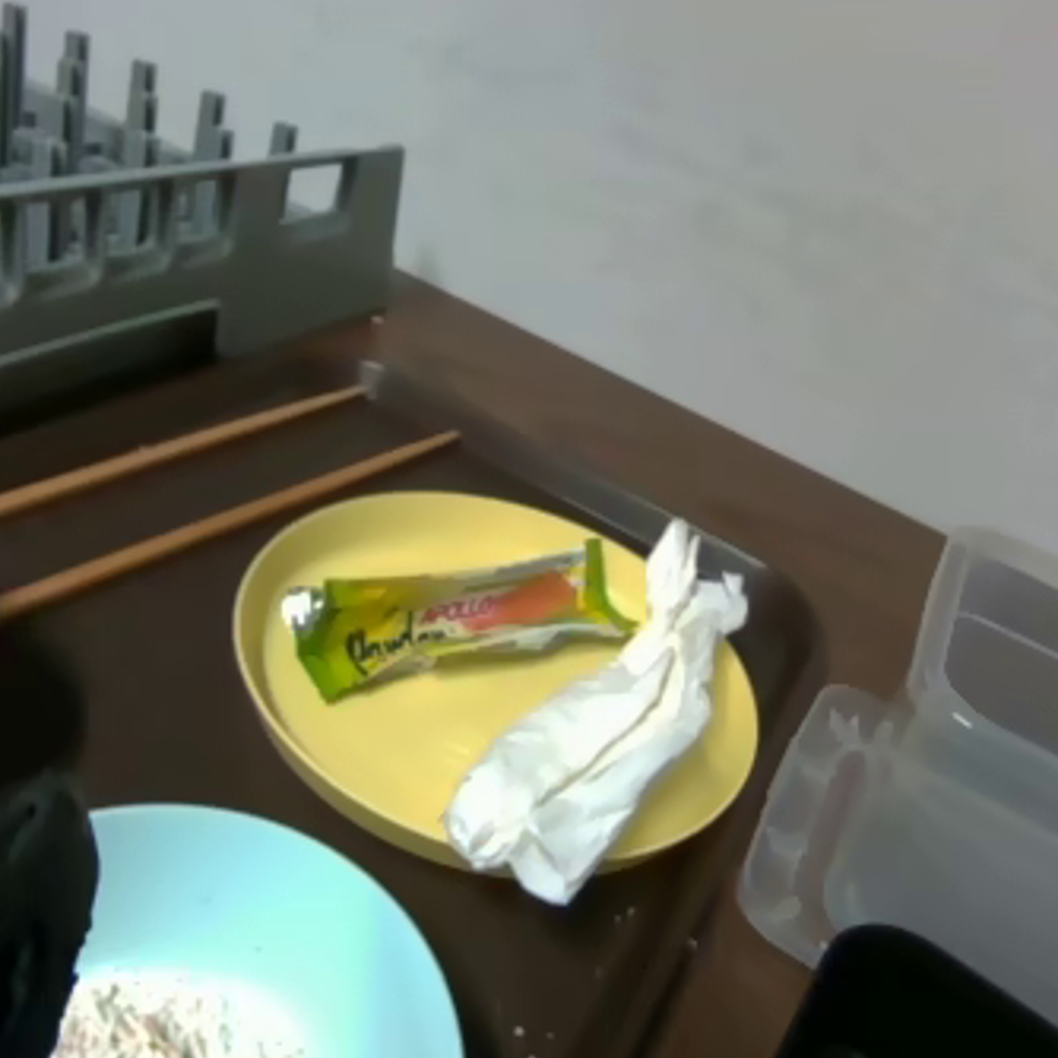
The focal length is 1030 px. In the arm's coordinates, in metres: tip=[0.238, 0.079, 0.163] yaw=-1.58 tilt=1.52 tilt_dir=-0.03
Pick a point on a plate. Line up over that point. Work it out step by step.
Plate: pixel (378, 755)
Spot straight below the gripper: below the image
Offset right in the image ≈ -0.026 m
Offset up in the image ≈ 0.182 m
Image right, in the arm's axes = (cos(yaw), sin(yaw)) = (cos(-1.58), sin(-1.58)) = (-0.009, -1.000)
Image up, in the arm's axes = (-sin(yaw), cos(yaw)) = (1.000, -0.009)
Move = offset right * image right + offset up * image up = -0.026 * (-0.009, -1.000) + 0.182 * (1.000, -0.009) = (0.182, 0.024) m
Goal = tip + move = (0.238, 0.079) + (0.182, 0.024) = (0.420, 0.103) m
Distance to move = sqrt(0.182^2 + 0.024^2) = 0.184 m
Lined up before the move (within 0.02 m)? 0.184 >= 0.02, so no
